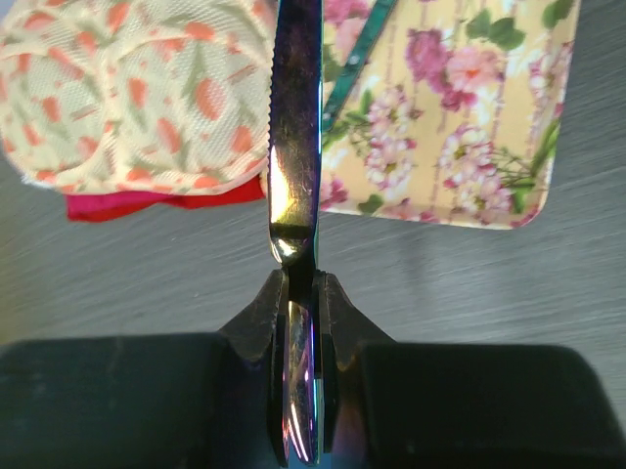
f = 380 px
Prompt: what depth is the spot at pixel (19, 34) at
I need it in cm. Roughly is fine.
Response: About 32 cm from the camera.

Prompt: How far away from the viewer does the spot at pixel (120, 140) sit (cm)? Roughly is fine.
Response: Somewhere near 32 cm.

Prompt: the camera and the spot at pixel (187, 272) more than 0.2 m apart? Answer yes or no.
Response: yes

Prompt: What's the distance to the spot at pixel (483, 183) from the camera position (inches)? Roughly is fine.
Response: Estimated at 10 in.

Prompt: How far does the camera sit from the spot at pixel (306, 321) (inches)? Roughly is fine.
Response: Maybe 5 in.

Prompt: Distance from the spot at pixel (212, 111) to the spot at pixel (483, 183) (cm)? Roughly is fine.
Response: That's roughly 20 cm.

